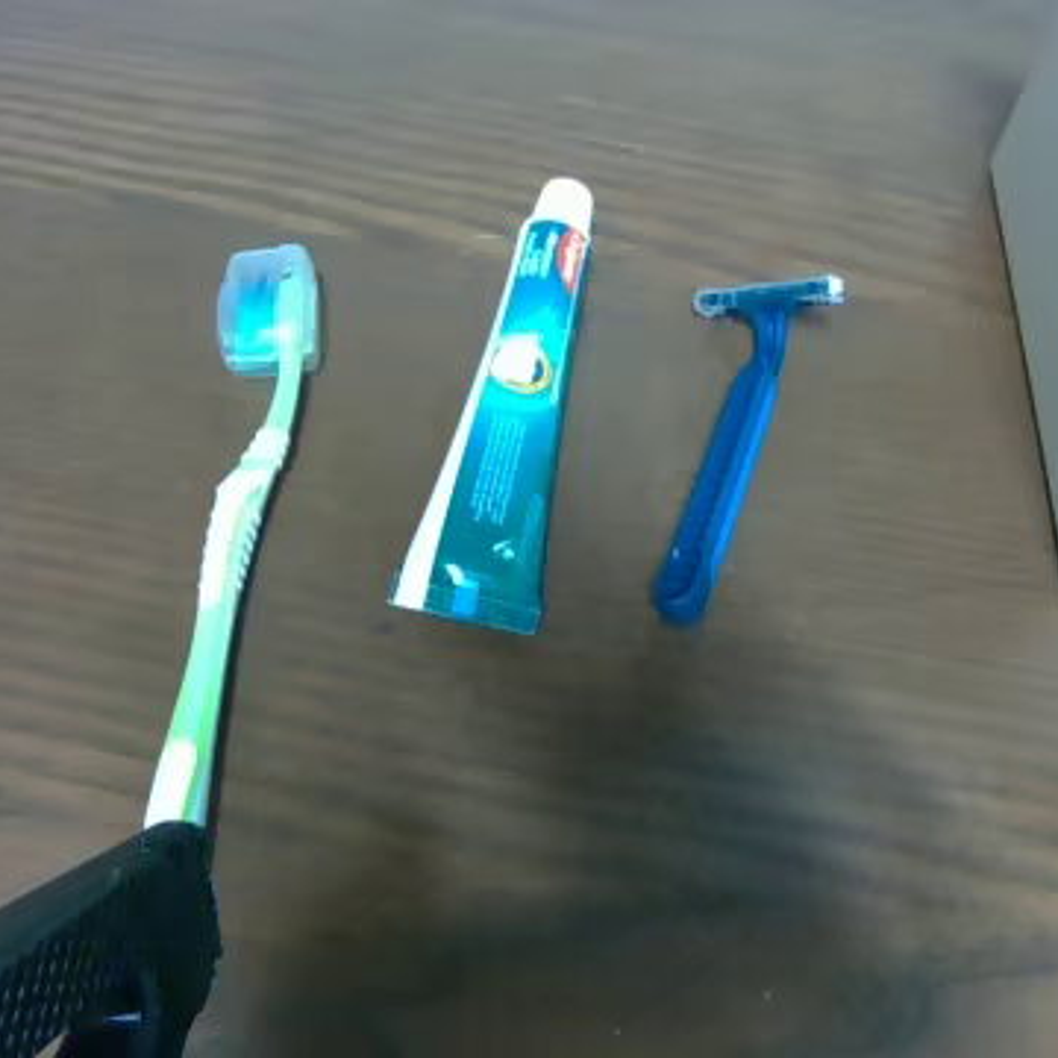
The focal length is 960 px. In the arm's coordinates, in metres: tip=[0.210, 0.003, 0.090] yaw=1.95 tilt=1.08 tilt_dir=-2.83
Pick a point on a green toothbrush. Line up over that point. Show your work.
Green toothbrush: at (268, 292)
Spot straight below the gripper: (570, 1026)
Gap right in the picture ≈ -0.093 m
Gap up in the picture ≈ 0.172 m
Picture right, in the arm's axes = (cos(yaw), sin(yaw)) = (cos(1.95), sin(1.95)) = (-0.370, 0.929)
Picture up, in the arm's axes = (-sin(yaw), cos(yaw)) = (-0.929, -0.370)
Move = gap right × picture right + gap up × picture up = -0.093 × (-0.370, 0.929) + 0.172 × (-0.929, -0.370) = (-0.125, -0.150) m
Target = tip + move = (0.210, 0.003) + (-0.125, -0.150) = (0.085, -0.147) m
Distance to move = √((-0.125)² + (-0.150)²) = 0.195 m
Already lined up (within 0.02 m)? 0.195 ≥ 0.02, so no
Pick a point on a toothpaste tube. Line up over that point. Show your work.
Toothpaste tube: at (471, 577)
Spot straight below the gripper: (570, 1026)
Gap right in the picture ≈ -0.029 m
Gap up in the picture ≈ 0.090 m
Picture right, in the arm's axes = (cos(yaw), sin(yaw)) = (cos(1.95), sin(1.95)) = (-0.370, 0.929)
Picture up, in the arm's axes = (-sin(yaw), cos(yaw)) = (-0.929, -0.370)
Move = gap right × picture right + gap up × picture up = -0.029 × (-0.370, 0.929) + 0.090 × (-0.929, -0.370) = (-0.073, -0.060) m
Target = tip + move = (0.210, 0.003) + (-0.073, -0.060) = (0.137, -0.057) m
Distance to move = √((-0.073)² + (-0.060)²) = 0.094 m
Already lined up (within 0.02 m)? 0.094 ≥ 0.02, so no
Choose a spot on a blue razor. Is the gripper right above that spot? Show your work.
Blue razor: at (765, 304)
Spot straight below the gripper: (570, 1026)
Gap right in the picture ≈ 0.046 m
Gap up in the picture ≈ 0.194 m
Picture right, in the arm's axes = (cos(yaw), sin(yaw)) = (cos(1.95), sin(1.95)) = (-0.370, 0.929)
Picture up, in the arm's axes = (-sin(yaw), cos(yaw)) = (-0.929, -0.370)
Move = gap right × picture right + gap up × picture up = 0.046 × (-0.370, 0.929) + 0.194 × (-0.929, -0.370) = (-0.197, -0.029) m
Target = tip + move = (0.210, 0.003) + (-0.197, -0.029) = (0.013, -0.026) m
Distance to move = √((-0.197)² + (-0.029)²) = 0.199 m
Lined up (within 0.02 m)? 0.199 ≥ 0.02, so no
